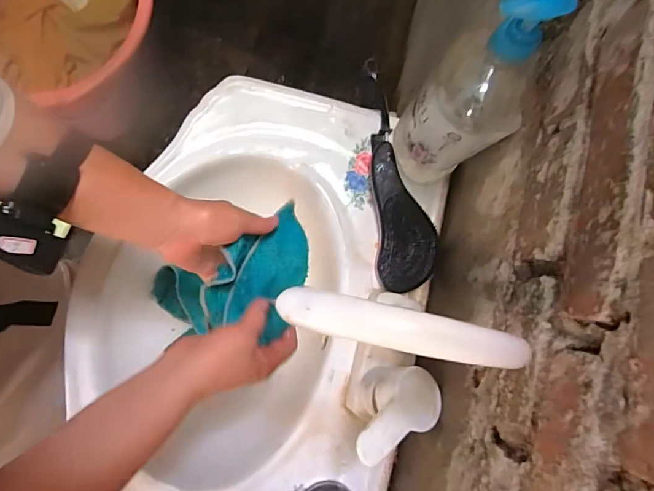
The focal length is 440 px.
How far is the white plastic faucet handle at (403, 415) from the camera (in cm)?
41.1
